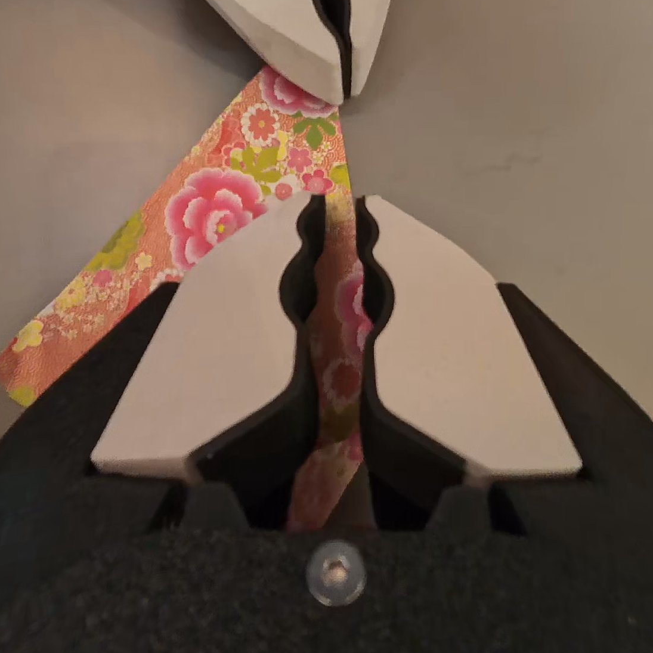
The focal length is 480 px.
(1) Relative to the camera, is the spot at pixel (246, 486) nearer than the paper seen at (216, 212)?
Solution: yes
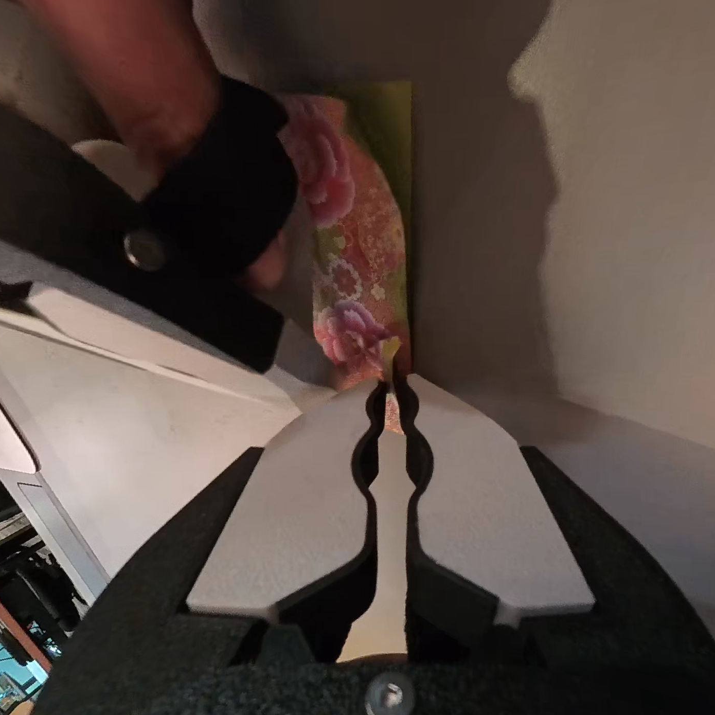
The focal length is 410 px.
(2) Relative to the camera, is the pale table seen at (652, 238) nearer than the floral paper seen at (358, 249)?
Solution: yes
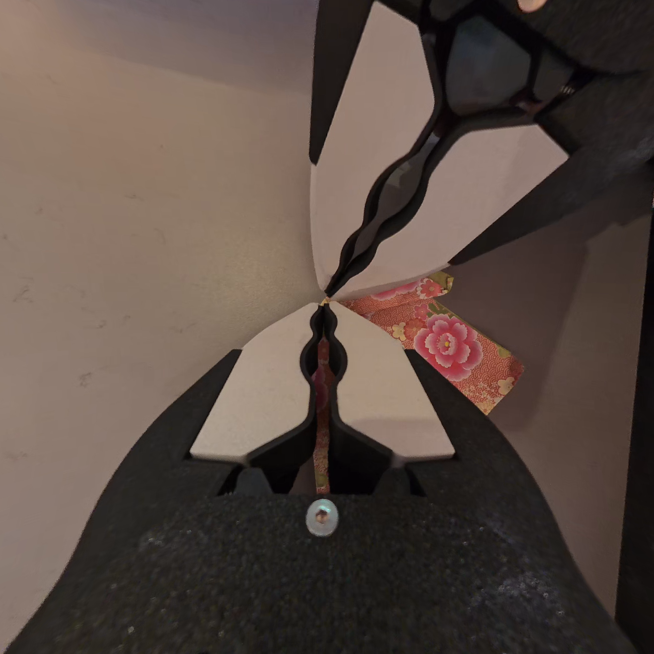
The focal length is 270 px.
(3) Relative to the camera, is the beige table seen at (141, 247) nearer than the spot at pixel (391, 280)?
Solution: no
